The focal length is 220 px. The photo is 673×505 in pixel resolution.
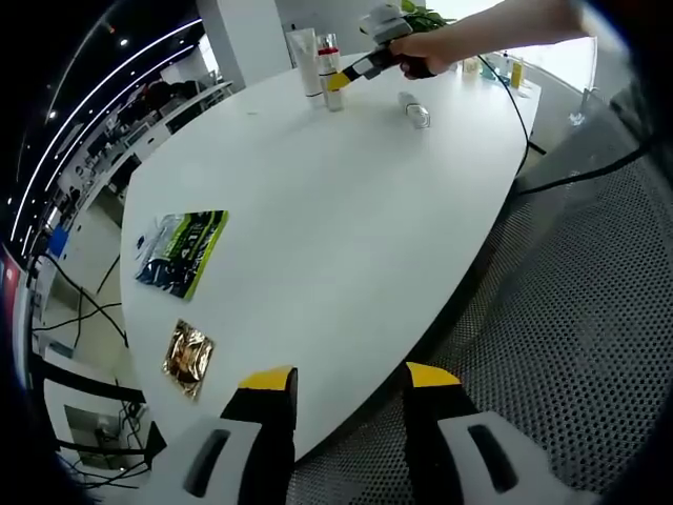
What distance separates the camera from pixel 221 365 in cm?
15.0

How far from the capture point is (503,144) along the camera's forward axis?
24.6cm

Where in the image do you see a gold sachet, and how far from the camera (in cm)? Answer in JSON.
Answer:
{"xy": [188, 358], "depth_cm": 15.5}

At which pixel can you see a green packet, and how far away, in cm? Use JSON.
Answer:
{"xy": [182, 253], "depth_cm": 21.8}

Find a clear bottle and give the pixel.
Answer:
(414, 109)

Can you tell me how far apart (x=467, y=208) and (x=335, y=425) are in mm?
218

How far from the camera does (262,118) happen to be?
0.397m

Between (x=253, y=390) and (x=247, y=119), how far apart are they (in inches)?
22.51

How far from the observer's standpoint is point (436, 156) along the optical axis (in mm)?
238

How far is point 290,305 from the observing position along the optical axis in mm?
169

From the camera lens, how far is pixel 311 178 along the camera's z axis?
0.796ft

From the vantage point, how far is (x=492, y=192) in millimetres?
199

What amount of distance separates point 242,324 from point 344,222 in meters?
0.127

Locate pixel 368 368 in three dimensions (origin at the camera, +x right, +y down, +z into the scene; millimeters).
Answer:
(15, 69, 138)

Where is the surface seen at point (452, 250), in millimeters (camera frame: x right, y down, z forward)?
(89, -13, 172)

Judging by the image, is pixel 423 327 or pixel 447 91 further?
pixel 447 91

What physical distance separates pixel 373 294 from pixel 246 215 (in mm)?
169

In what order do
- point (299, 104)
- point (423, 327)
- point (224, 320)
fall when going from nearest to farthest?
point (423, 327) < point (224, 320) < point (299, 104)

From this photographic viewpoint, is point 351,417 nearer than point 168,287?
Yes

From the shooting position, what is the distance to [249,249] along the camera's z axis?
203 millimetres
